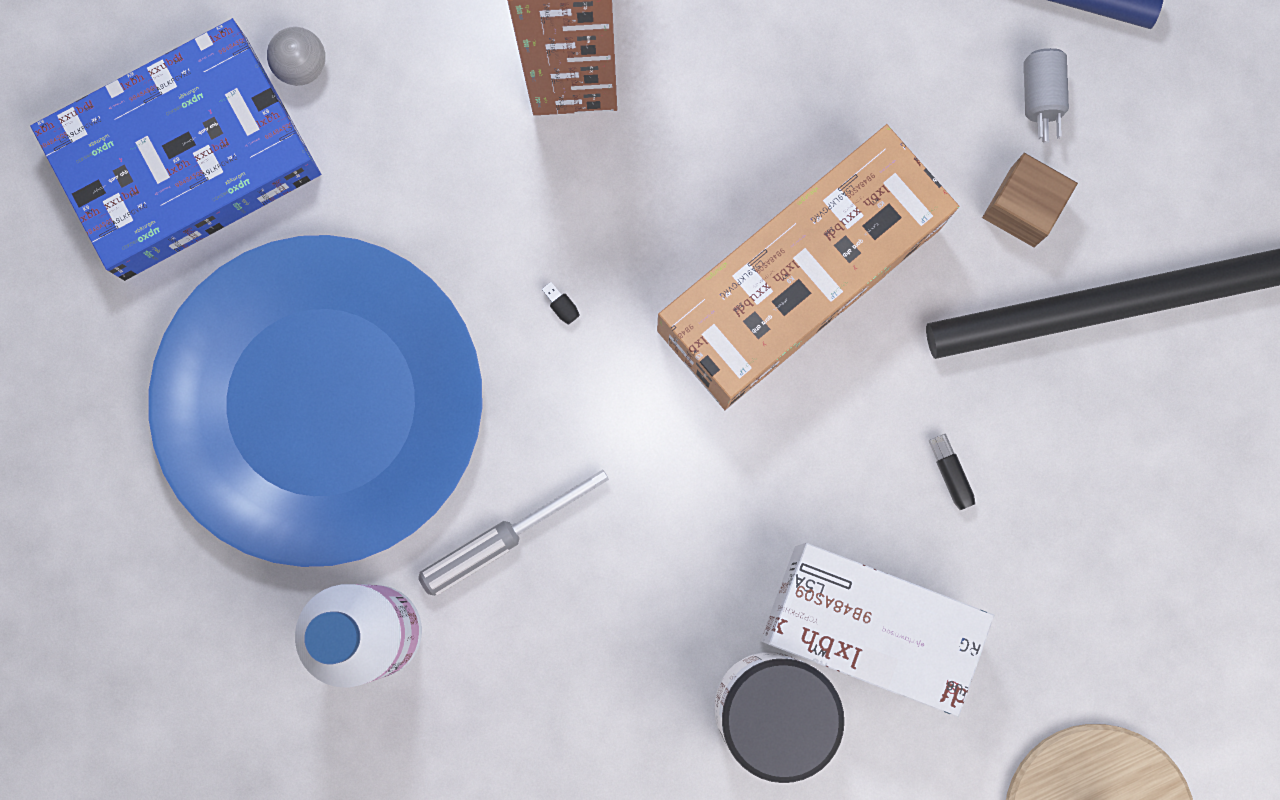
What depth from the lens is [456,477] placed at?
106.4 centimetres

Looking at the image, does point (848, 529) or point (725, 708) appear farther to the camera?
point (848, 529)

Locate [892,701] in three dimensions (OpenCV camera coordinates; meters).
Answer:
(0.169, 0.202, 1.068)

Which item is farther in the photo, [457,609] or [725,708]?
[457,609]

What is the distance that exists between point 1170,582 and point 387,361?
55.1cm

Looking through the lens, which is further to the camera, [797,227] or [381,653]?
[797,227]

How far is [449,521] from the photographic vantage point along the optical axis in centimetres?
108.2

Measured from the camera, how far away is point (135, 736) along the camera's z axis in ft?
3.50

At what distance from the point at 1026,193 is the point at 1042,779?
1.272 feet

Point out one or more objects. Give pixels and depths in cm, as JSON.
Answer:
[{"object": "screwdriver", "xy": [494, 542], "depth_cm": 106.1}, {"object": "plate", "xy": [315, 400], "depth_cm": 108.8}]

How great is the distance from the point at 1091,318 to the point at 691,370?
0.27 metres

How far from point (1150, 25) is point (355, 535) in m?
0.65

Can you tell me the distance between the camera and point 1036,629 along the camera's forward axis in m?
1.07

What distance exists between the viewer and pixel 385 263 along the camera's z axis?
1084 millimetres

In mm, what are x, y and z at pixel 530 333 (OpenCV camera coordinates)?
(-75, -46, 1098)

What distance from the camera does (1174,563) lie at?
1.08 meters

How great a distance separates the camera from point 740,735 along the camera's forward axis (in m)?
0.96

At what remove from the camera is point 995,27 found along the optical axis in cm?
112.4
